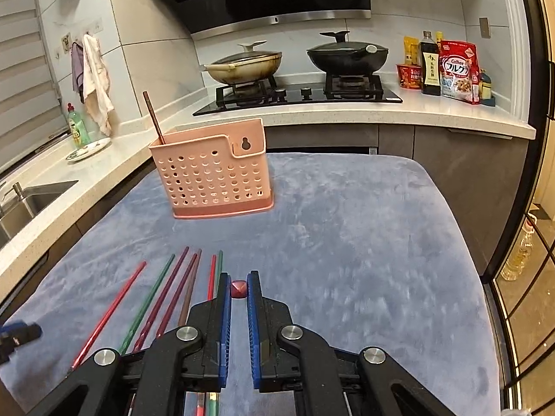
To bring the stove at (265,92) to the blue-grey cloth at (359,244), should the robot move it toward the left or the right side of the image?

Right

Seen from the wrist camera, is moving the blue-grey cloth at (359,244) toward the basket at (213,172) a move to the right or to the left?

Left

For reaching the basket at (213,172), does the blue-grey cloth at (359,244) go up or down in the picture?

Up

Toward the stove at (265,92), does the blue-grey cloth at (359,244) need to move up or down in the image?

Up

